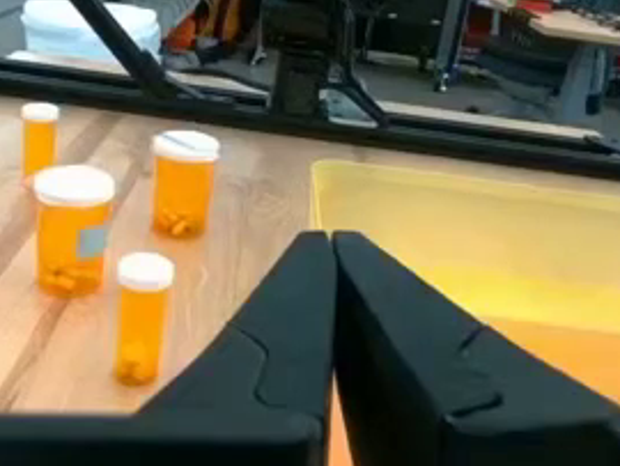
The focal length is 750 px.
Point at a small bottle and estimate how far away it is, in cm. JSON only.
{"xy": [145, 269], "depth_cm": 35.7}
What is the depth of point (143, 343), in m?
0.362
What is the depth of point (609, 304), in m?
0.503
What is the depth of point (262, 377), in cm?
6.4
